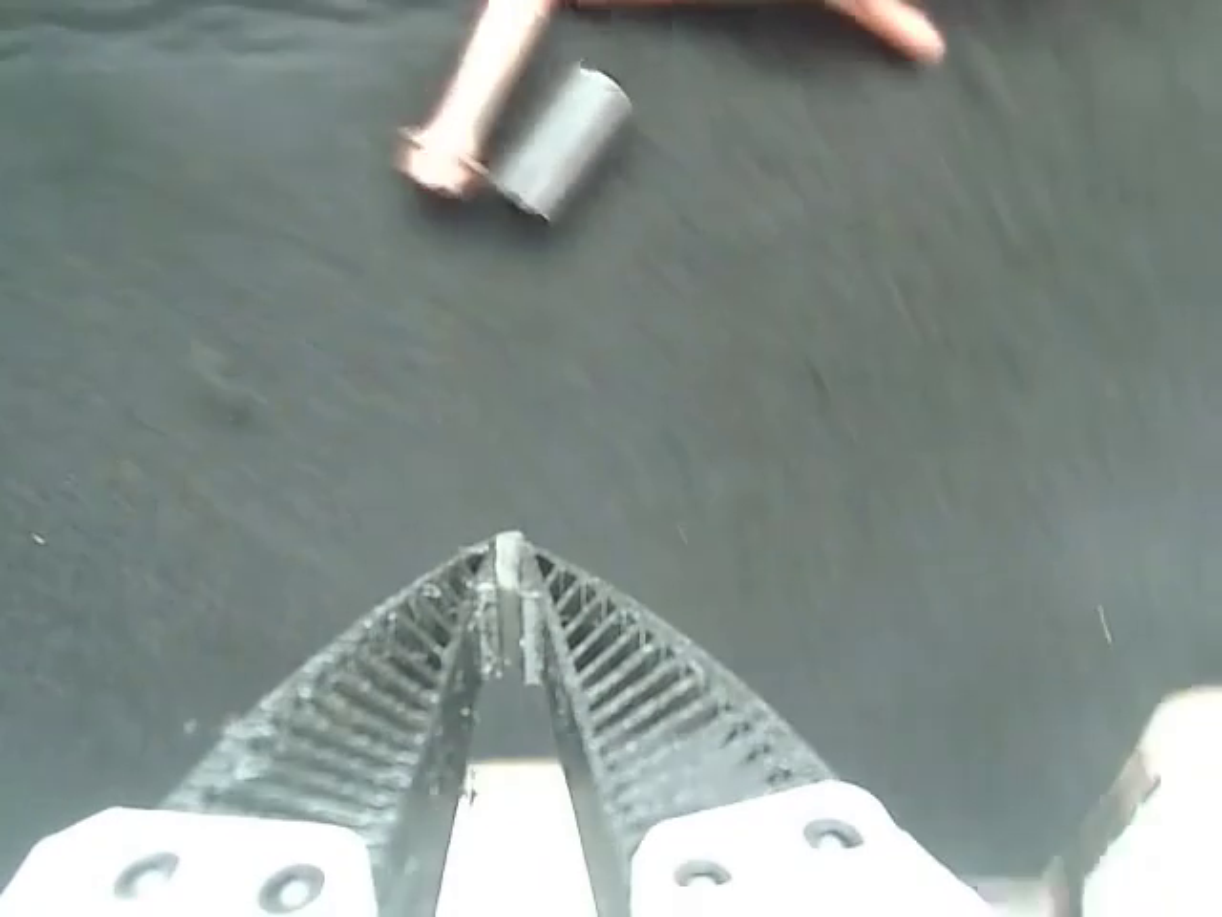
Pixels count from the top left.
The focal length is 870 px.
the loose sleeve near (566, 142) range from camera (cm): 20.7
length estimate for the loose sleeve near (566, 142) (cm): 3.8
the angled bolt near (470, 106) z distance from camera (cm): 19.9
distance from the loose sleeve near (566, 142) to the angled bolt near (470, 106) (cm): 2.4
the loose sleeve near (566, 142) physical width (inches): 0.7
